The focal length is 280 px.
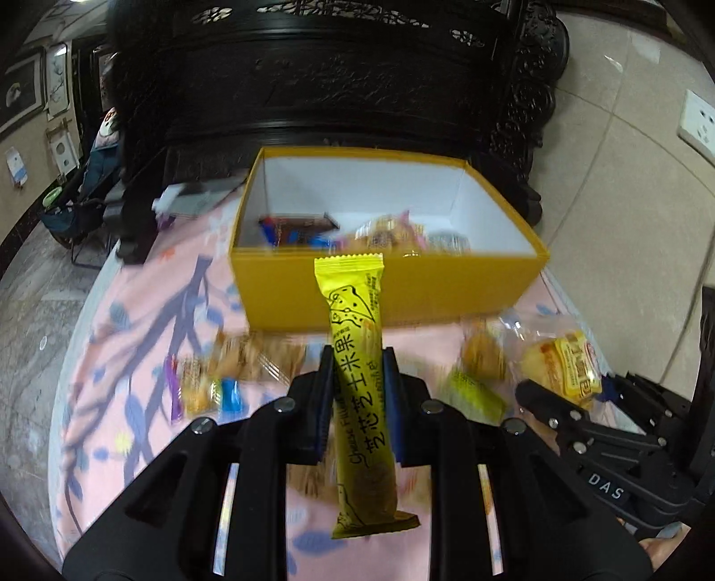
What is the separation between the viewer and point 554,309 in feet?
1.19

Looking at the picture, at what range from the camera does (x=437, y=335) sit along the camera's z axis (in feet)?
1.00

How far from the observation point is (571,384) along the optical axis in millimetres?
116

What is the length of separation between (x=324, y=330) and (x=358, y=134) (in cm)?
35.2

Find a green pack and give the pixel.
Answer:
(474, 393)

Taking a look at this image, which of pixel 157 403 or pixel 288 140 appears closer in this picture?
pixel 157 403

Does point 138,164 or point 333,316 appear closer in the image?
point 333,316

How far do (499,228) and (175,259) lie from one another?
1.464ft

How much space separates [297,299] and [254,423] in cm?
17.0

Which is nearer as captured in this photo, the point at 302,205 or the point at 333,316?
the point at 333,316

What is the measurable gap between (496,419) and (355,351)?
200 millimetres

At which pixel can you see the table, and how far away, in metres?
(134,402), 0.193 metres

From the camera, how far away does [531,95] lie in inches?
12.52

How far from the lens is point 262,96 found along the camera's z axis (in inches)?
13.87

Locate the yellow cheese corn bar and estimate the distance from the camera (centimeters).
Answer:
[361, 389], 10.2 centimeters

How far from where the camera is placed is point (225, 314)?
289 millimetres

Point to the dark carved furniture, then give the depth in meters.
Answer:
(331, 81), 0.357 meters

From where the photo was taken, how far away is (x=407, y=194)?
425mm

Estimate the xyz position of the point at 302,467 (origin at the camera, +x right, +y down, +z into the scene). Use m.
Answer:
(-0.043, 0.144, 0.178)

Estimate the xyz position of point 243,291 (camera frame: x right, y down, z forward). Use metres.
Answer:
(-0.095, 0.006, 0.217)

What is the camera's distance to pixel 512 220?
307mm

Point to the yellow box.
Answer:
[384, 291]
